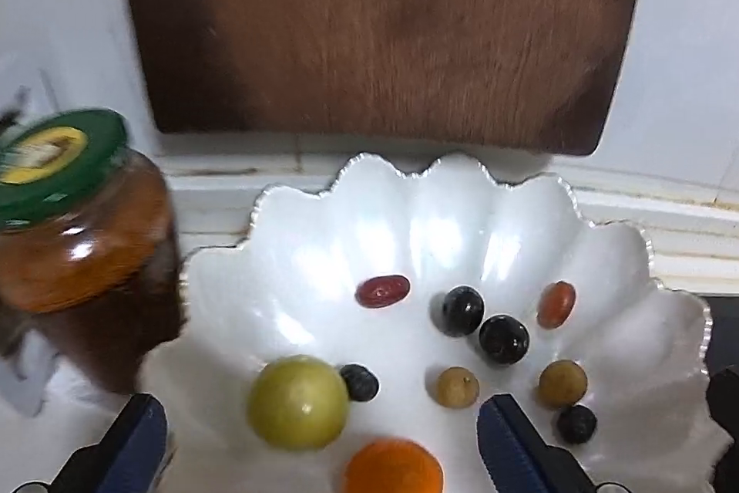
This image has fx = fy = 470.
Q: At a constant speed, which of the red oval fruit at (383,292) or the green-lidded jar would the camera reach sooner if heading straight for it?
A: The green-lidded jar
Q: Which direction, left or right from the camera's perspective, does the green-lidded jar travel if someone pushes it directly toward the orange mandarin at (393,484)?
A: Right
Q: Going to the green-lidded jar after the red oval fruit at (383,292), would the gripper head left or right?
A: Left
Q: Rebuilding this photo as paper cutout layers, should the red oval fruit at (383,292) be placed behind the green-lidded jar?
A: Yes
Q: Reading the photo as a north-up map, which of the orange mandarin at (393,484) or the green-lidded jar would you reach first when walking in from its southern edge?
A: The orange mandarin
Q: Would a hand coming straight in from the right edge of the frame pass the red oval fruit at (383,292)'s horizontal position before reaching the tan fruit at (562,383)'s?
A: No
